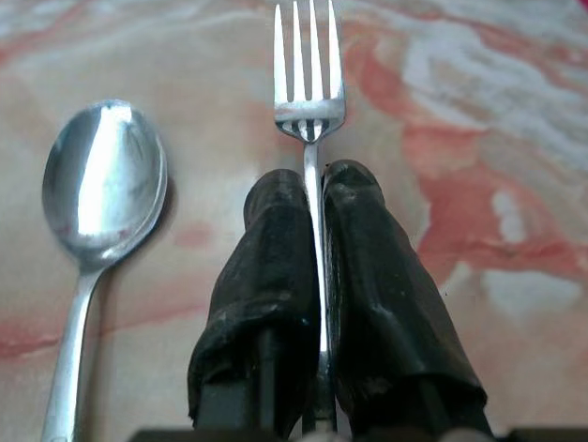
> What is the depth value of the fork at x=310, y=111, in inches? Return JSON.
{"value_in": 5.2}
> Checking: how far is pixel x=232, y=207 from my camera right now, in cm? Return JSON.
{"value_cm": 13.3}
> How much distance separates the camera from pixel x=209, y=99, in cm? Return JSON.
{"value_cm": 16.8}
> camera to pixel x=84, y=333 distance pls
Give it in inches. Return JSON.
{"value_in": 4.1}
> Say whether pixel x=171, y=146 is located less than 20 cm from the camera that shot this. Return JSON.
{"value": true}
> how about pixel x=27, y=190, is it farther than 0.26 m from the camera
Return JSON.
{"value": false}
